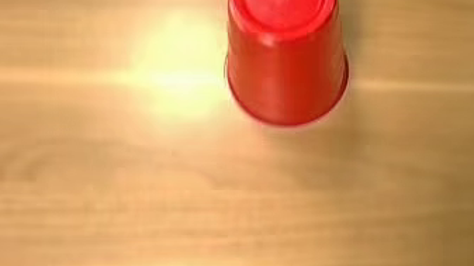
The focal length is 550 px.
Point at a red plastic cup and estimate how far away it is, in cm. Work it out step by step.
Pixel: (286, 65)
Edges: (228, 35), (341, 35)
Size in the image = 341 − 228 = 113 px
Physical size ≈ 6.9 cm
Distance from the camera = focal length × physical size ÷ size in the image = 550 × 6.9 ÷ 113 = 33.6 cm
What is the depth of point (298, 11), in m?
0.315
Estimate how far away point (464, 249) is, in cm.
38.5
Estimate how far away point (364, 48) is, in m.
0.431
